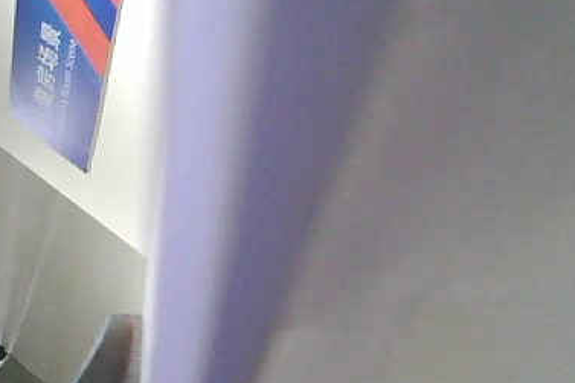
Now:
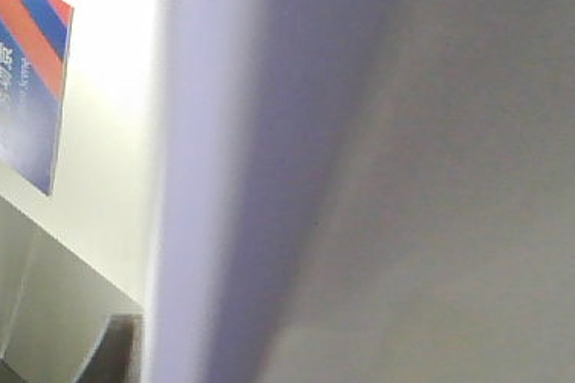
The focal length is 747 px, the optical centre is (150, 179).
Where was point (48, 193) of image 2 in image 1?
[85, 169]
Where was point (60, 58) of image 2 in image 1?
[108, 38]
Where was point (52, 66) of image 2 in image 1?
[100, 46]
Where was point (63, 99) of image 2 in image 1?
[108, 78]
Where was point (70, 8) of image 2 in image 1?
out of view
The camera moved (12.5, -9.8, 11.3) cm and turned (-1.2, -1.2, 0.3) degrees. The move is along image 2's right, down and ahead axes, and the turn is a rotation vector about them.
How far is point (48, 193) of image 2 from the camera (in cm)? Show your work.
Same point in image 1: (85, 169)
Lens distortion: small
With the camera's turn undone = (85, 169) rotated by (1.2, 1.2, -0.3) degrees = (101, 154)
Parallax in x = 101 - 48 = 53 px
Pixels from centre = 101 - 150 = -49 px
Depth = (focal length · move right - pixels from centre · move ahead) / parallax = (747 · 12.5 - (-49) · 11.3) / 53 = (9337.5 - (-553.7)) / 53 = 9891.2 / 53 = 186.6 cm
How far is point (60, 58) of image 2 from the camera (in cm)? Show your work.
Same point in image 1: (108, 38)
Lens distortion: small
With the camera's turn undone = (108, 38) rotated by (1.2, 1.2, -0.3) degrees = (123, 22)
Parallax in x = 123 - 60 = 63 px
Pixels from centre = 123 - 150 = -27 px
Depth = (focal length · move right - pixels from centre · move ahead) / parallax = (747 · 12.5 - (-27) · 11.3) / 63 = (9337.5 - (-305.1)) / 63 = 9642.6 / 63 = 153.1 cm
